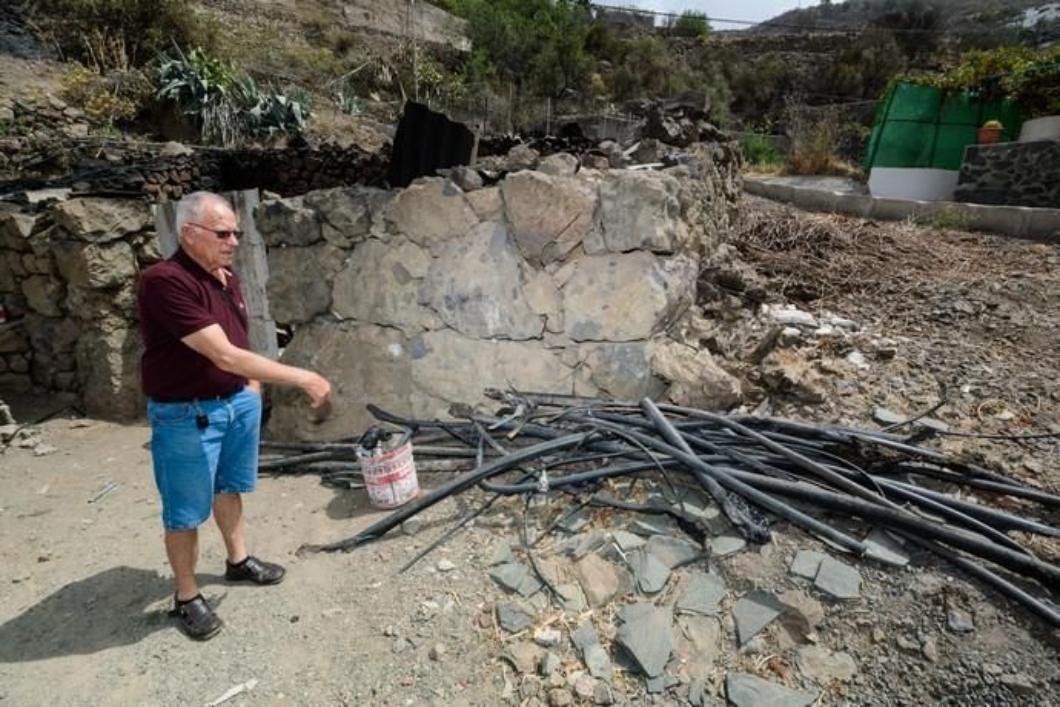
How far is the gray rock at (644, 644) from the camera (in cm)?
163.8
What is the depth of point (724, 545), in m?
1.939
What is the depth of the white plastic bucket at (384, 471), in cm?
233.0
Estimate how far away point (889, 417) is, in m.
2.693
